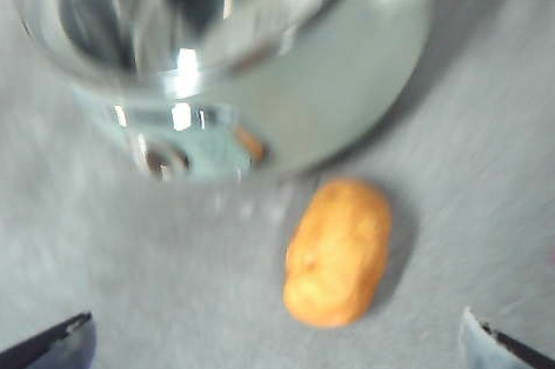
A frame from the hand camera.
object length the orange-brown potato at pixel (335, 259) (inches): 4
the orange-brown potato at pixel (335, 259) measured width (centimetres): 6
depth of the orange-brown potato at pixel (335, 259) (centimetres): 30
